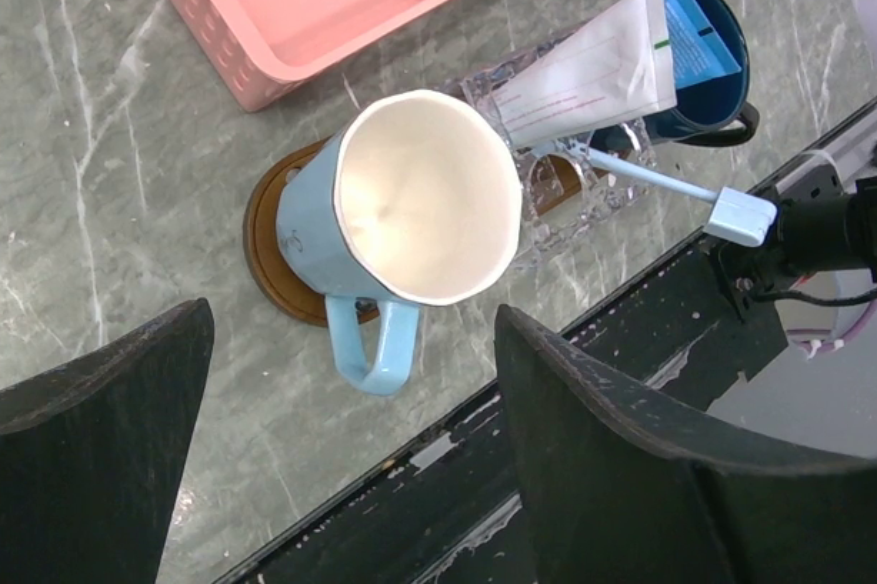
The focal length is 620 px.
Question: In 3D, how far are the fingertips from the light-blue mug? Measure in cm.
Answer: about 16 cm

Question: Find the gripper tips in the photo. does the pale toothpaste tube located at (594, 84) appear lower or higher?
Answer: higher

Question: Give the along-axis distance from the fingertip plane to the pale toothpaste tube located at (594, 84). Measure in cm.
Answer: about 13 cm

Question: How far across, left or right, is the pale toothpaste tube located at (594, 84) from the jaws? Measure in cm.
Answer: 9 cm right

